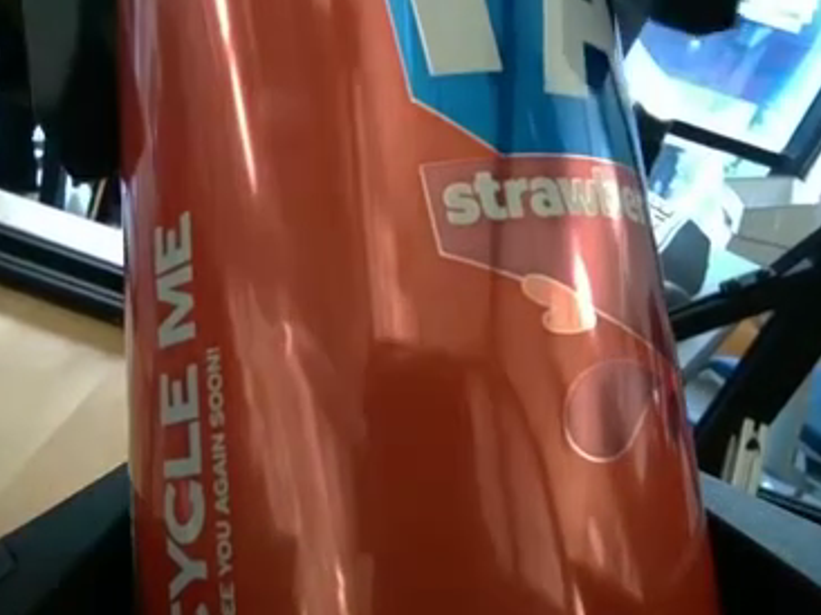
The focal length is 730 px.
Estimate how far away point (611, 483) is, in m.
0.066
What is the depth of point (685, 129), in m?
3.204
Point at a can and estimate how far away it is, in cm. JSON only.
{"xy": [427, 560], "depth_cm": 6.3}
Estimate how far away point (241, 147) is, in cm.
7.3
